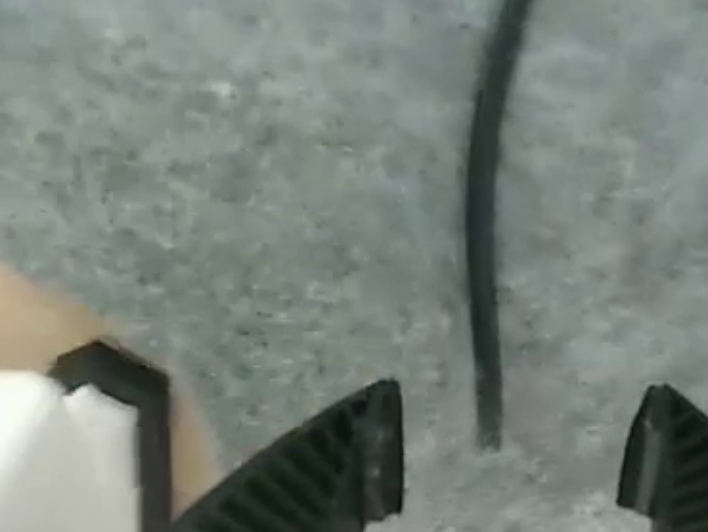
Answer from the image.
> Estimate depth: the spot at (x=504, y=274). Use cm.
13 centimeters
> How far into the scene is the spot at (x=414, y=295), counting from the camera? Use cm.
14 centimeters
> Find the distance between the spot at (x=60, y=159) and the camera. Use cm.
13 centimeters
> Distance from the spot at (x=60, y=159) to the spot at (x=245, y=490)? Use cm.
6 centimeters
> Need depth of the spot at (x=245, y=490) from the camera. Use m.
0.10 meters
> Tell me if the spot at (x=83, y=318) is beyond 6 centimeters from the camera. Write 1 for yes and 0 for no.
1
